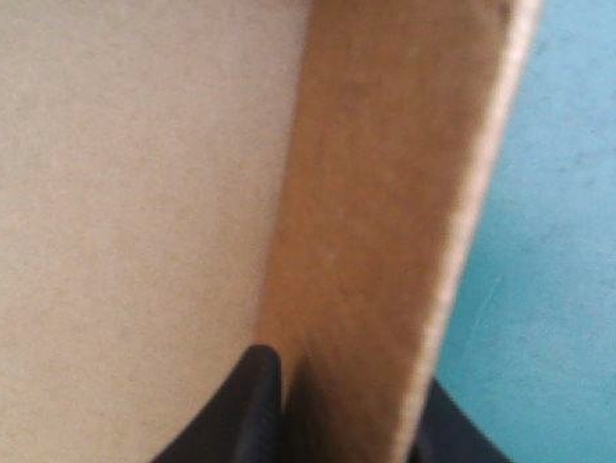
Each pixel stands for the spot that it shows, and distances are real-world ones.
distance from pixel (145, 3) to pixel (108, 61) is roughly 1.9 centimeters
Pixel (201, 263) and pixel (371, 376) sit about 11.0 centimeters from each other.
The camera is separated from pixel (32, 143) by 19.0 centimeters.
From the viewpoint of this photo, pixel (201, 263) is 19.1 centimeters away.
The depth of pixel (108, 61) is 18.4 centimeters.
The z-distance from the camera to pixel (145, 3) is 18.0 centimeters.
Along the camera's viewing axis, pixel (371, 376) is 8.9 centimeters out.
